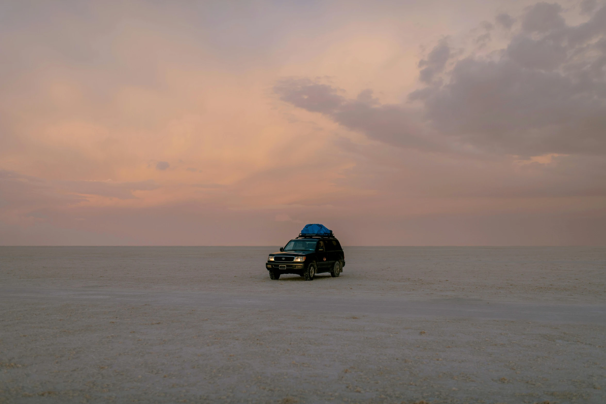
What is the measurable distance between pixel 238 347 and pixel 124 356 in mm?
1770

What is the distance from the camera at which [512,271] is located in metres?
30.4

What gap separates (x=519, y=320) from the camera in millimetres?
11336

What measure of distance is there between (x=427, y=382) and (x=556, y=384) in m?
1.64

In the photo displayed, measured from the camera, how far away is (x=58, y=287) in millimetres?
19109

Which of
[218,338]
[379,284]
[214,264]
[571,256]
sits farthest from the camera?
[571,256]

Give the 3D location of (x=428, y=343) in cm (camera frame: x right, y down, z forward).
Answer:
(221, 249, 864)

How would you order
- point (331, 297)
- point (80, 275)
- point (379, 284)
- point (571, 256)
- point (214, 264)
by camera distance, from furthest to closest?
point (571, 256), point (214, 264), point (80, 275), point (379, 284), point (331, 297)

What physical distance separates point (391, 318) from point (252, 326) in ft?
11.1

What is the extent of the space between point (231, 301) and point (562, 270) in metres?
25.8

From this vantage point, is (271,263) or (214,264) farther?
(214,264)

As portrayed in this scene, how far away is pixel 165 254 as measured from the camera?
6894cm

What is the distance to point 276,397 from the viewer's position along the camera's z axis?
5.50m

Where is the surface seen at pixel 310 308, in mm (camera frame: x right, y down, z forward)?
(213, 2875, 13273)

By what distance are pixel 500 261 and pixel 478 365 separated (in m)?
43.3

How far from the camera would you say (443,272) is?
29156mm

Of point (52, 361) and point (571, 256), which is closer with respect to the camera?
point (52, 361)

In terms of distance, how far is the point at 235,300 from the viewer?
14.9m

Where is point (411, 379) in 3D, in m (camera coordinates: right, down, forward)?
(1.39, 2.27, 6.29)

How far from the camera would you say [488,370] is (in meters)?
6.78

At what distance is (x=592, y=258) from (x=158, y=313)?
52.6 m

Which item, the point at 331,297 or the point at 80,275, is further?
the point at 80,275

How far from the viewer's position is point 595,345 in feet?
28.4
